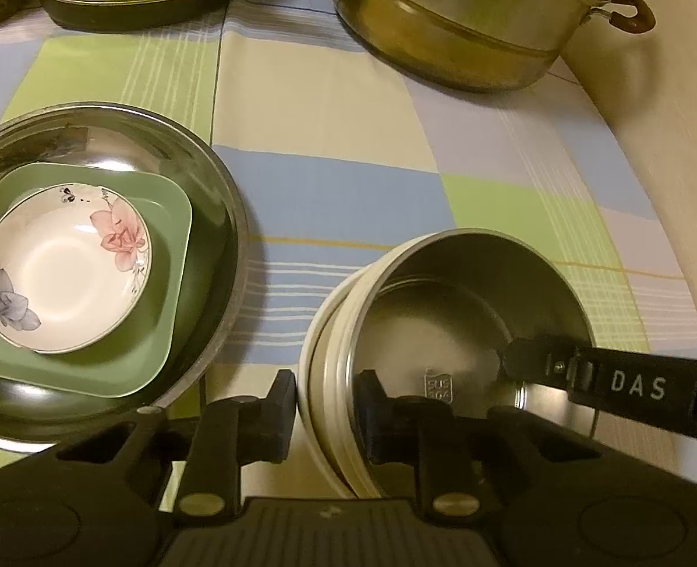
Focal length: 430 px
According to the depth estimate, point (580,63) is 50.2 centimetres from the camera.
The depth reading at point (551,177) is 36.6 centimetres.
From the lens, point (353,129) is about 32.0 centimetres away.
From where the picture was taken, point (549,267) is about 16.2 centimetres away.
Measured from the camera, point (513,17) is 29.4 centimetres away.
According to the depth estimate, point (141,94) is 28.6 centimetres from the camera.
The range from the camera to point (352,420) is 11.9 centimetres.
